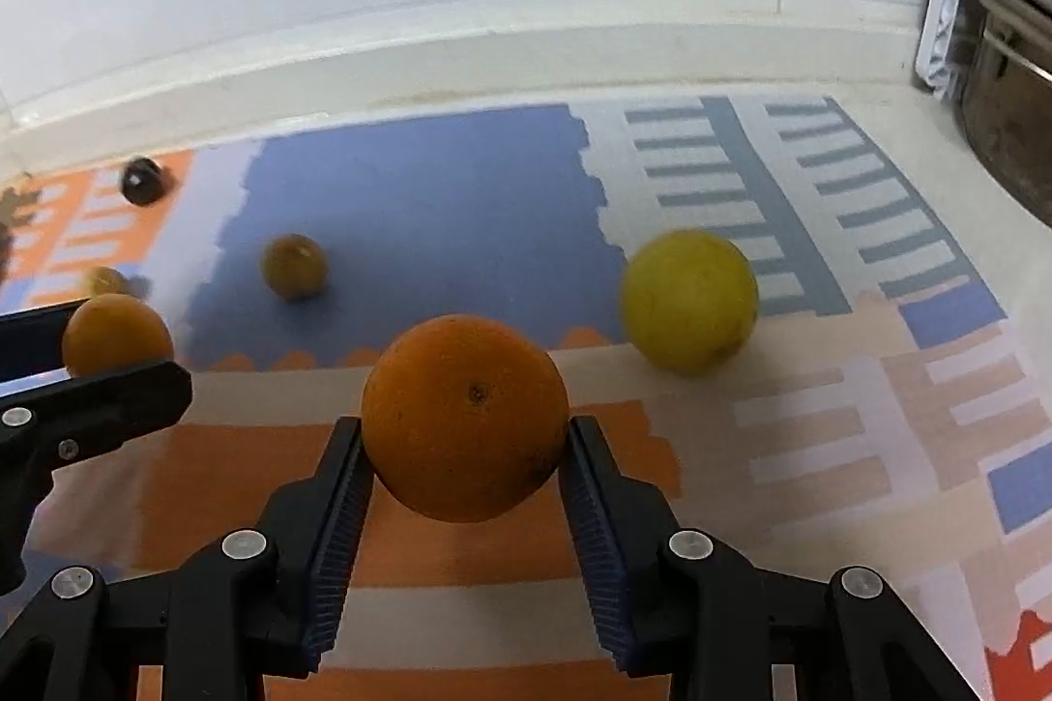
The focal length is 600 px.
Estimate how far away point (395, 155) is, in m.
0.321
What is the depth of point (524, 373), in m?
0.105
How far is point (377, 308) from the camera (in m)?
0.241
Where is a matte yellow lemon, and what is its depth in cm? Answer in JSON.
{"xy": [688, 299], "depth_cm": 17.6}
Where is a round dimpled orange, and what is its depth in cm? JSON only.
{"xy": [464, 414], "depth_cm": 9.8}
